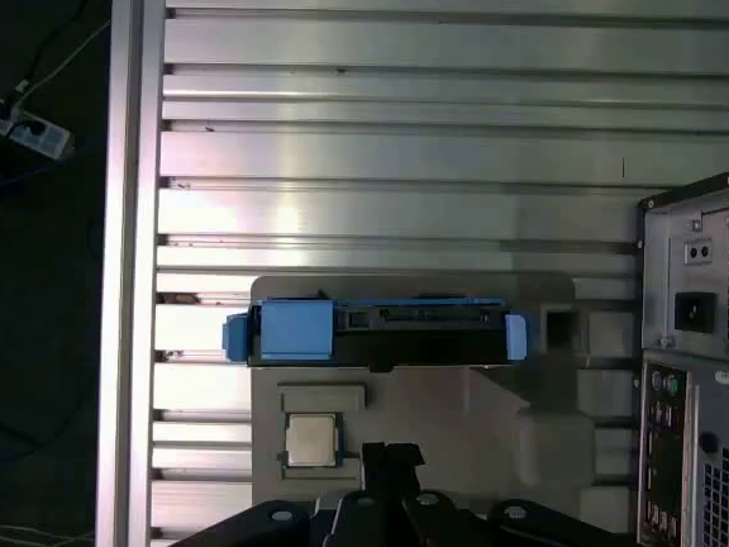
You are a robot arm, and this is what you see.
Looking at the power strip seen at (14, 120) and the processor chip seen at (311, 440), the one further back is the power strip.
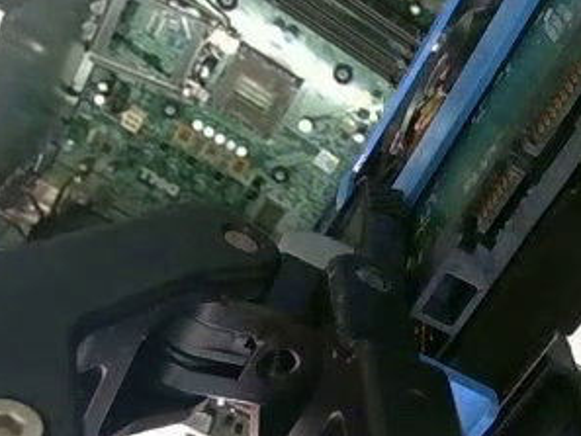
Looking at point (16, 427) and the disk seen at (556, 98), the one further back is the disk seen at (556, 98).
